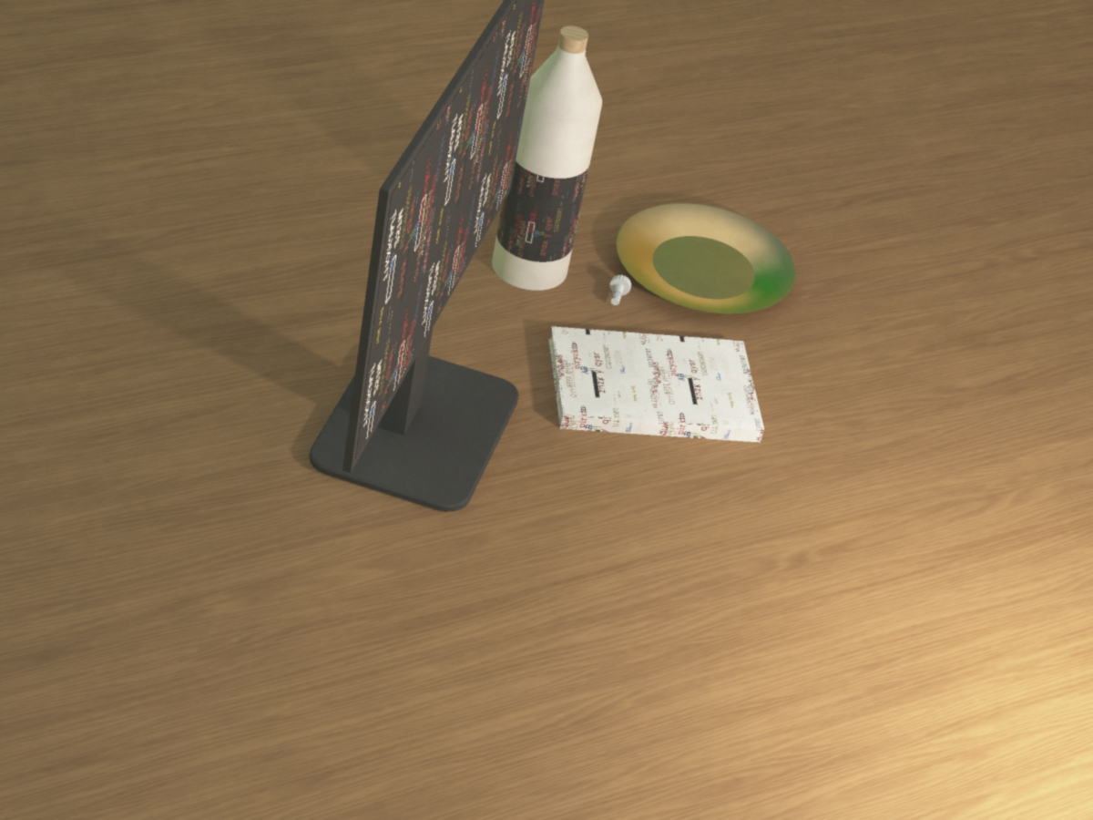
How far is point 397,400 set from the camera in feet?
7.088

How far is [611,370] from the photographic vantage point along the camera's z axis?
7.572 ft

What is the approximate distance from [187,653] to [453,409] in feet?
1.438

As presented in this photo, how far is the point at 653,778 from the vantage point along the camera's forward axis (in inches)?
74.92

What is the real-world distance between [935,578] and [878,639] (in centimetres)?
12.0

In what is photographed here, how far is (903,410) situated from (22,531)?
3.171ft

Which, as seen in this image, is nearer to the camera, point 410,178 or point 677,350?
point 410,178

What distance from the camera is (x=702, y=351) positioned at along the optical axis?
7.742 ft

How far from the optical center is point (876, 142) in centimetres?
279.2

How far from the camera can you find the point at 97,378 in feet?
7.195

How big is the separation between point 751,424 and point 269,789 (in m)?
0.713

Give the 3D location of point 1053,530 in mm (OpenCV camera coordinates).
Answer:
(536, 128, 2251)

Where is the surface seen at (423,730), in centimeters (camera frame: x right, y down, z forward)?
(-10.9, 28.6, 190.3)

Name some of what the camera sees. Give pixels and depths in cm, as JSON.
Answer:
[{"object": "book", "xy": [654, 384], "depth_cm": 230.1}, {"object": "bolt", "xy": [619, 288], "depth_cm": 242.8}]

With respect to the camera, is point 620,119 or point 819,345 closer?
point 819,345

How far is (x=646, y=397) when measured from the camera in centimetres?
228.2

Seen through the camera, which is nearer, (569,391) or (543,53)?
(569,391)

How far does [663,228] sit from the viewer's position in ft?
8.354
